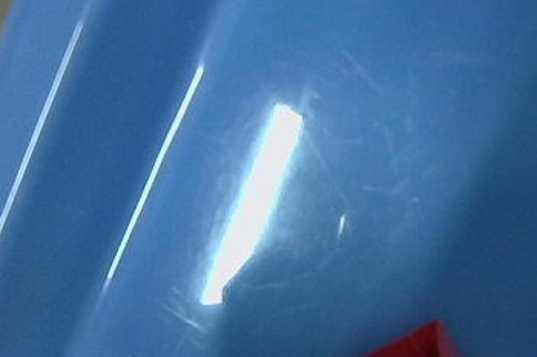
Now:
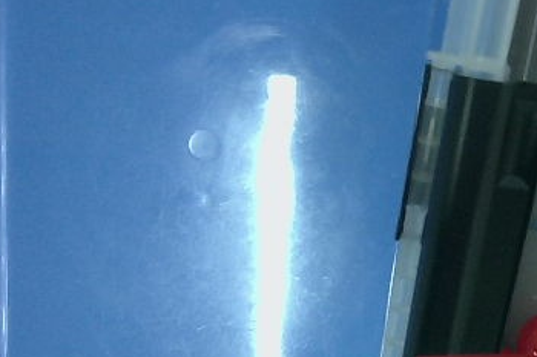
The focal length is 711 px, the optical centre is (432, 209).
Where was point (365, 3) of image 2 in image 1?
out of view
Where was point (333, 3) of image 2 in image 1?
out of view
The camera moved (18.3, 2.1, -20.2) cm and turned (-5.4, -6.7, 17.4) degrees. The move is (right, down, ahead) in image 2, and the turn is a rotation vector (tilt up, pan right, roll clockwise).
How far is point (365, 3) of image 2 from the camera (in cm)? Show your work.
Same point in image 1: out of view, so can't triangulate
Depth ≈ 34.5 cm
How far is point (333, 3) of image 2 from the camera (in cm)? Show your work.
Same point in image 1: out of view, so can't triangulate
Depth ≈ 34.5 cm
